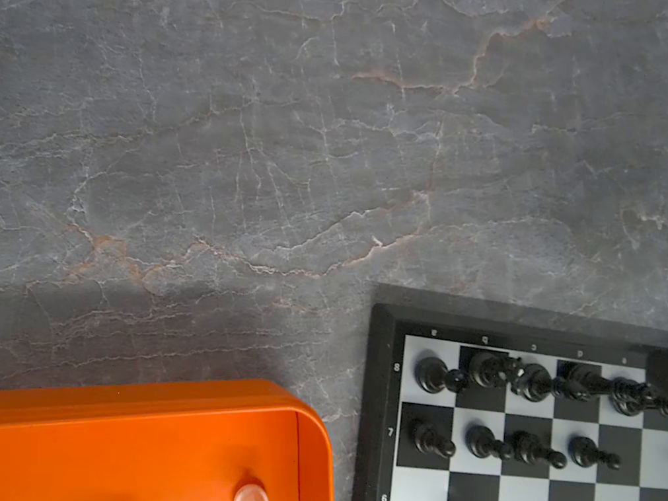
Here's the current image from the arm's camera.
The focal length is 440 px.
what is the distance from camera to the spot at x=634, y=163 minus the distance to the spot at x=334, y=72
Answer in a sentence.
From the camera, the spot at x=634, y=163 is more distant than the spot at x=334, y=72 by 2.8 in.
How far is the spot at x=567, y=375 from me, looking through this camera? Answer in a sentence.
The z-distance from the camera to the spot at x=567, y=375 is 11.0 in.
Is the spot at x=631, y=317 in front of the spot at x=275, y=125, as seen from the camera? Write 1 for yes and 0 for no.
0
Tell me the distance between the camera and the counter located at x=248, y=113. Answer in a sentence.
As far as I can tell, the counter located at x=248, y=113 is 9.6 in from the camera.
The spot at x=583, y=485 — depth? Answer in a sentence.
The distance from the camera to the spot at x=583, y=485 is 10.8 in.
